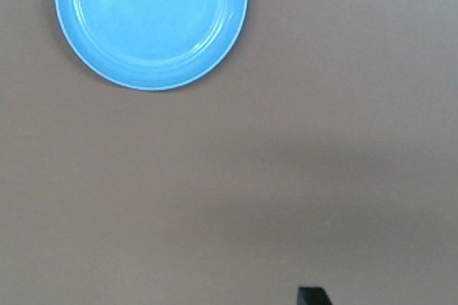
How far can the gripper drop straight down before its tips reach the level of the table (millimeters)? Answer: 433
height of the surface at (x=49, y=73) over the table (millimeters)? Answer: 0
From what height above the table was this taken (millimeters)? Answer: 582
